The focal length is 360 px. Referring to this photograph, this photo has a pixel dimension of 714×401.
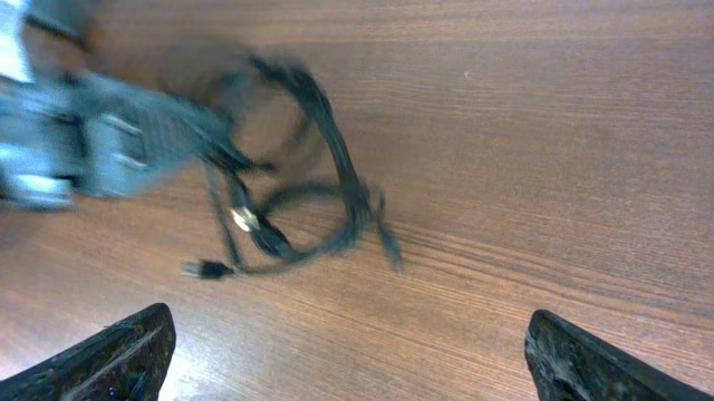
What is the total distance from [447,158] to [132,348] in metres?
0.349

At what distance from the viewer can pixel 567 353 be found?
0.257 ft

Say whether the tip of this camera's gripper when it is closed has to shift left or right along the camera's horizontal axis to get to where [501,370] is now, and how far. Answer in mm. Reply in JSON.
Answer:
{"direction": "right", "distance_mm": 123}

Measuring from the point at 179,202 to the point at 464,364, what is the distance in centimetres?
40.0

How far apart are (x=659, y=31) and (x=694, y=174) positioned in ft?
0.513

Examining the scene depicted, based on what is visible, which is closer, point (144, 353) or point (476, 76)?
point (144, 353)

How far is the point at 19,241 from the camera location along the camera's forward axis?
1.856 ft

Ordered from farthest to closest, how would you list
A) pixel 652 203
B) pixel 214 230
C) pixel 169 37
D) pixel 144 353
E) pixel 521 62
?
pixel 169 37 > pixel 214 230 > pixel 521 62 > pixel 652 203 > pixel 144 353

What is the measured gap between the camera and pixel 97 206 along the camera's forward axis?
535 mm

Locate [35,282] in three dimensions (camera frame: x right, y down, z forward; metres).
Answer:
(-0.463, 0.121, 0.520)

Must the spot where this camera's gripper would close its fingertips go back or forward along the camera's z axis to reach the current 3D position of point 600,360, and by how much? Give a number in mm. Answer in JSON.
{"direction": "back", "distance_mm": 26}

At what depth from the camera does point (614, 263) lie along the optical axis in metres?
0.302

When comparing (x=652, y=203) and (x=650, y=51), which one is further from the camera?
(x=650, y=51)

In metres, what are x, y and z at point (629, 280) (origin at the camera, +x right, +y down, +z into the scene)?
(0.226, 0.067, 0.294)

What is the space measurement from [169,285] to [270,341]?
16.1cm

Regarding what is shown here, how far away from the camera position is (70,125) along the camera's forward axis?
18.2 cm

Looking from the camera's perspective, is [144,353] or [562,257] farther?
[562,257]

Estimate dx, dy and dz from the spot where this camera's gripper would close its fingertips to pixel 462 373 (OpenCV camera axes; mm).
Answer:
(93, 115, 214)

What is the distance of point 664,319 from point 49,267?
727mm

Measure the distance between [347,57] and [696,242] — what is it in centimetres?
41.0

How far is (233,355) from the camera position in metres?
0.383

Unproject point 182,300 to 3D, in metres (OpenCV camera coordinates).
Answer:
(-0.204, 0.121, 0.429)

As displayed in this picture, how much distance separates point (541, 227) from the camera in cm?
33.0

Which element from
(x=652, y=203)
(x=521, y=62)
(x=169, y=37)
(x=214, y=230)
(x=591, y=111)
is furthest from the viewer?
(x=169, y=37)

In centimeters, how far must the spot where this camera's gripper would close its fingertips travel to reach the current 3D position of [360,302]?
27.3

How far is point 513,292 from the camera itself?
0.319m

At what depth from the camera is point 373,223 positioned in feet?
1.265
